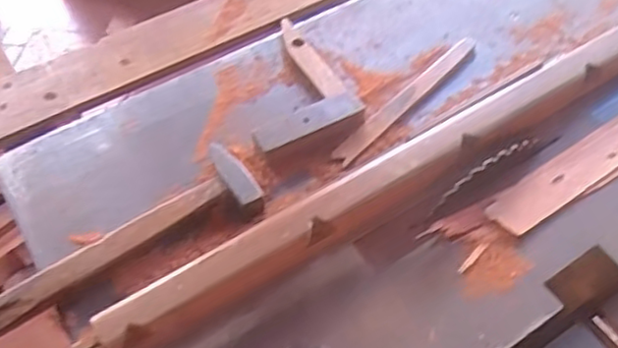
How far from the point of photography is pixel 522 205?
678 mm

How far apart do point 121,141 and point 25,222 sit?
0.442 feet

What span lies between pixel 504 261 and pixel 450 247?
5.6 cm

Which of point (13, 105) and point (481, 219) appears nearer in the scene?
point (481, 219)

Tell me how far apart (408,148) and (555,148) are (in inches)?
7.32

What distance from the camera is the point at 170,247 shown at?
67.1cm

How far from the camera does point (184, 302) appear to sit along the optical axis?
59.8 centimetres

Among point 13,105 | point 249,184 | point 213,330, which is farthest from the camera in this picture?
point 13,105

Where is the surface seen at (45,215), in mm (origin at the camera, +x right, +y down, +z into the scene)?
(-279, 44, 709)

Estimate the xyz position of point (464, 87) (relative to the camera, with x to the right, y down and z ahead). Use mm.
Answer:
(195, -109, 799)

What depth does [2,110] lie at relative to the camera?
804 mm

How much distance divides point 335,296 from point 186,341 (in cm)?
14.6

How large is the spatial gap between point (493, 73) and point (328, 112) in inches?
9.16

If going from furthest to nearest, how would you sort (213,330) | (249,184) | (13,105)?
(13,105), (249,184), (213,330)

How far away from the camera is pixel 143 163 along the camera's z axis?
0.74 m

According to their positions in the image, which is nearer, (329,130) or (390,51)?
(329,130)

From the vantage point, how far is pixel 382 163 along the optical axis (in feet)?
2.24

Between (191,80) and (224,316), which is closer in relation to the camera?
(224,316)

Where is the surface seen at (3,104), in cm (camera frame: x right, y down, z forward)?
(-36.7, -8.4, 80.6)

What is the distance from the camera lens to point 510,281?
2.073ft

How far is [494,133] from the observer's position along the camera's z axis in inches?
27.87

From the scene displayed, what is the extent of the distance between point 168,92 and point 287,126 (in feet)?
0.58

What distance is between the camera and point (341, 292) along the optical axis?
0.64 m
